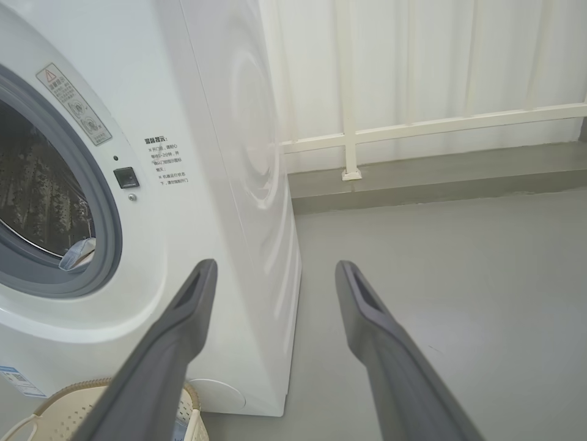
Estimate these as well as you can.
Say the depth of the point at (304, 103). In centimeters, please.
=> Approx. 117 centimeters
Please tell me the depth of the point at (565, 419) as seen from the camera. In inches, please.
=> Approx. 18 inches
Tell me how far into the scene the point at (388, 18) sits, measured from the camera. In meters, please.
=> Approx. 1.04 meters
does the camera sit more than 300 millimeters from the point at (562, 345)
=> Yep
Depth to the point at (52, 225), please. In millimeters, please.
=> Approx. 522 millimeters
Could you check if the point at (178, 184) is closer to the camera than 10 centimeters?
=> Nope
